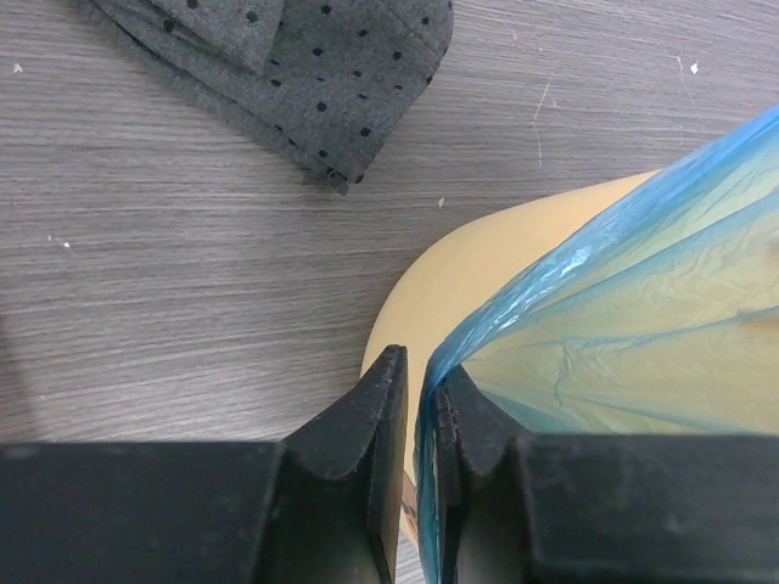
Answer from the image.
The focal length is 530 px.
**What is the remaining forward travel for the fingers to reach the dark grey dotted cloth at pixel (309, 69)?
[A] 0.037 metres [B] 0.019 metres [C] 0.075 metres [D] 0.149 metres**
[D]

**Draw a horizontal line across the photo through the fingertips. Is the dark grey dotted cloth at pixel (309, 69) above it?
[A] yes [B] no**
[A]

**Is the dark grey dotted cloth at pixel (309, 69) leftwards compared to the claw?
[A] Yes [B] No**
[A]

